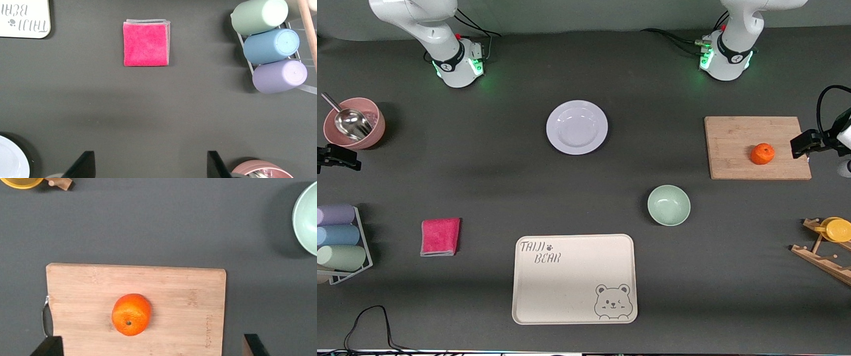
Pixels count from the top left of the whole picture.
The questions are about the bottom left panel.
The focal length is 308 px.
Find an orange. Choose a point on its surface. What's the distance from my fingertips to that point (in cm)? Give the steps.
Where the fingertips would meet: pixel (154, 355), depth ≈ 16.4 cm
Orange: pixel (131, 314), depth ≈ 51.7 cm
Forward = object depth - fingertip depth = 51.7 - 16.4 = 35.3 cm
Right of the fingertips ≈ -6.1 cm
Down from the fingertips ≈ 6.5 cm
Distance = sqrt(forward^2 + right^2 + down^2) = sqrt(35.3^2 + (-6.1)^2 + 6.5^2) = 36.4 cm
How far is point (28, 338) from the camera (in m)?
0.614
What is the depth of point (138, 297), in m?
0.552
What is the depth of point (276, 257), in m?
0.552
